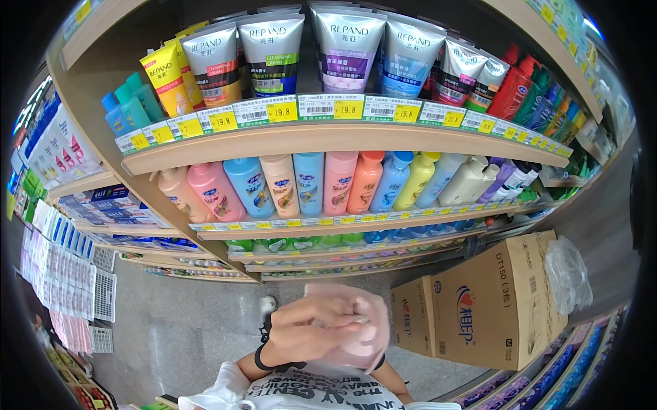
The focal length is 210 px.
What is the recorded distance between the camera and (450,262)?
53.16 inches

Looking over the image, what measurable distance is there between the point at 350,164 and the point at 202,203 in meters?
0.36

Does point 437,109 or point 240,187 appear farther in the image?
point 240,187

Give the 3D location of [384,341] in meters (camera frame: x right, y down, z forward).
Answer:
(0.066, 0.160, 0.196)

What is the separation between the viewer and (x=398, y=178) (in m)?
0.43

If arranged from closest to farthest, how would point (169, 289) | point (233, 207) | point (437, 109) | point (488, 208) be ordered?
point (437, 109) → point (233, 207) → point (488, 208) → point (169, 289)

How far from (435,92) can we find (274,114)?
0.24m

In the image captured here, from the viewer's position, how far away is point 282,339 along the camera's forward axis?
0.16 meters

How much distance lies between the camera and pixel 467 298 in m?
0.59

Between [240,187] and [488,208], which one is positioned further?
[488,208]

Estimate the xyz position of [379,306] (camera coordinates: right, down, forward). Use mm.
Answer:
(55, 110, 198)

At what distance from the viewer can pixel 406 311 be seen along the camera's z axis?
41.39 inches

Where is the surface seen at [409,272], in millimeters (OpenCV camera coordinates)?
(608, 513, 1396)

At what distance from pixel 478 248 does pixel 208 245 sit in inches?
54.24

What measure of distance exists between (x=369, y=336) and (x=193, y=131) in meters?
0.34

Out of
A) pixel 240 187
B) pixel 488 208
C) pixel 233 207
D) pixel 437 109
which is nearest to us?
pixel 437 109

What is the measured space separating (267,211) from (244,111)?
328 mm

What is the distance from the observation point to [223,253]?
700 millimetres

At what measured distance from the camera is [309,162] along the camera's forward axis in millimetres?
375

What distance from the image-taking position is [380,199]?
1.623ft

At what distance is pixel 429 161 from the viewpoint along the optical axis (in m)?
0.41

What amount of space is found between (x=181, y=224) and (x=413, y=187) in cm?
61.6
